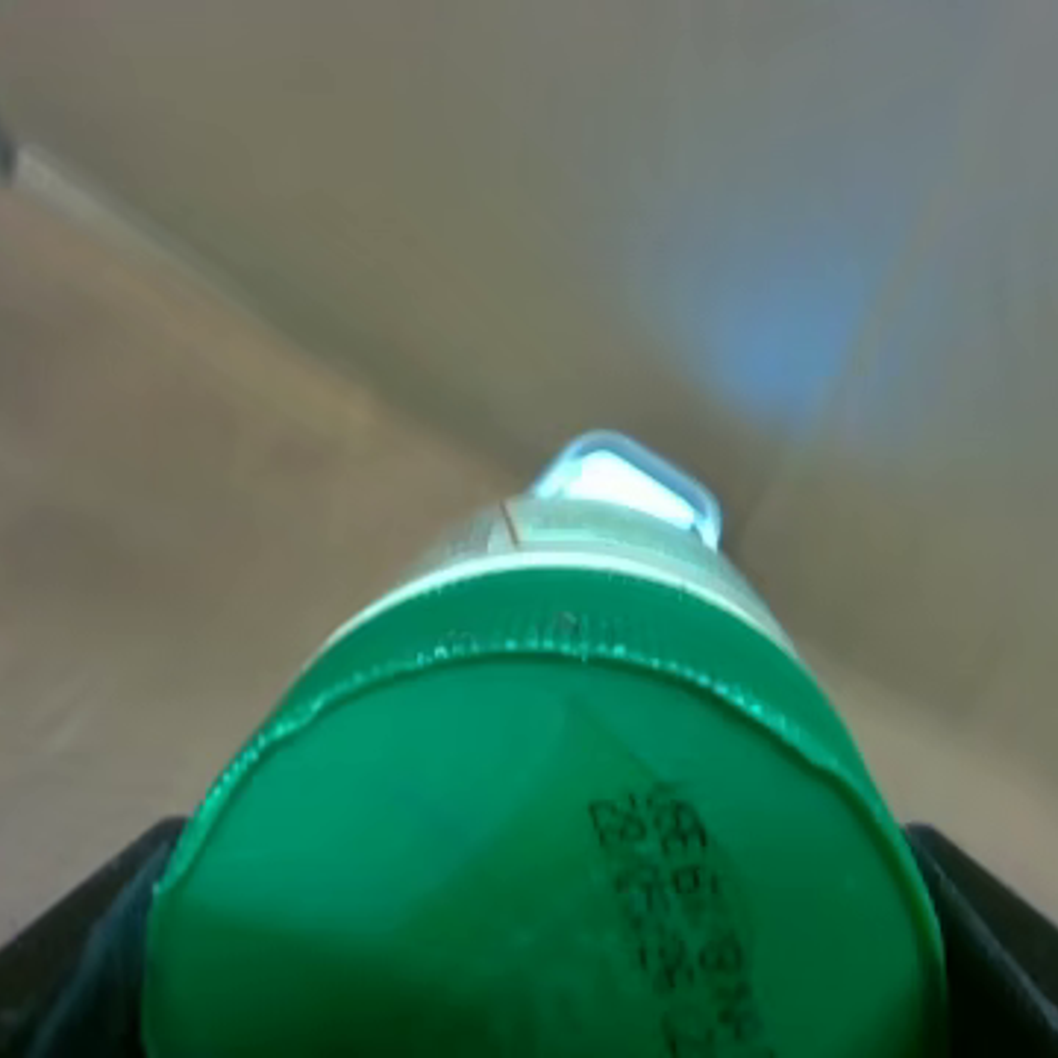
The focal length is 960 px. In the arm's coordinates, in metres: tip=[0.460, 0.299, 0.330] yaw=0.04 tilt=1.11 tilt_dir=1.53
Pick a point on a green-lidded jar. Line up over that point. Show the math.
Green-lidded jar: at (545, 850)
Going straight down, the gripper lands at: (571, 875)
Gap right in the picture ~ -0.006 m
Gap up in the picture ~ -0.007 m (as if seen from straight overhead; perspective puts the point's pixel above the landing spot)
Picture right, in the arm's axes = (cos(yaw), sin(yaw)) = (cos(0.04), sin(0.04)) = (0.999, 0.040)
Picture up, in the arm's axes = (-sin(yaw), cos(yaw)) = (-0.040, 0.999)
Move = gap right * picture right + gap up * picture up = -0.006 * (0.999, 0.040) + (-0.007) * (-0.040, 0.999) = (-0.006, -0.007) m
New position = tip + move = (0.460, 0.299) + (-0.006, -0.007) = (0.454, 0.292) m
Distance to move = sqrt((-0.006)**2 + (-0.007)**2) = 0.009 m
Lined up to begin with (within 0.02 m)? 0.009 < 0.02, so yes
